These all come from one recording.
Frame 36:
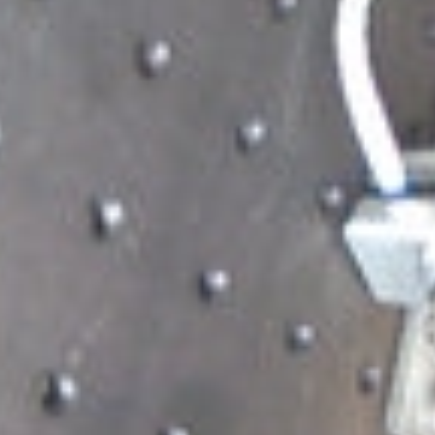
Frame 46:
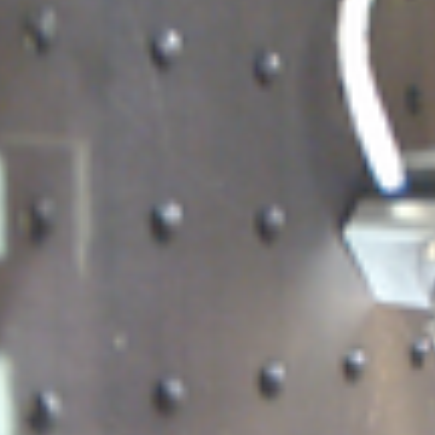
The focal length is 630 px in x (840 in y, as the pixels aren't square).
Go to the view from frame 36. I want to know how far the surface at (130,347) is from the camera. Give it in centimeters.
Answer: 11.6 cm
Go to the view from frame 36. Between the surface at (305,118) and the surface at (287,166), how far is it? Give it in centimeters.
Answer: 1.0 cm
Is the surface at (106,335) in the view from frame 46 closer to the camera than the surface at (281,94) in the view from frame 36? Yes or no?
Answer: yes
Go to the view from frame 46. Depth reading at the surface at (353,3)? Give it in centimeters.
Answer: 13.8 cm
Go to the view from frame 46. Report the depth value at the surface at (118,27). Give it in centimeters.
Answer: 11.4 cm
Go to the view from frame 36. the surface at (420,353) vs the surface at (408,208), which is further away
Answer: the surface at (420,353)
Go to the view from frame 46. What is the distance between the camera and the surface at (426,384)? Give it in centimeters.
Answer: 16.1 cm
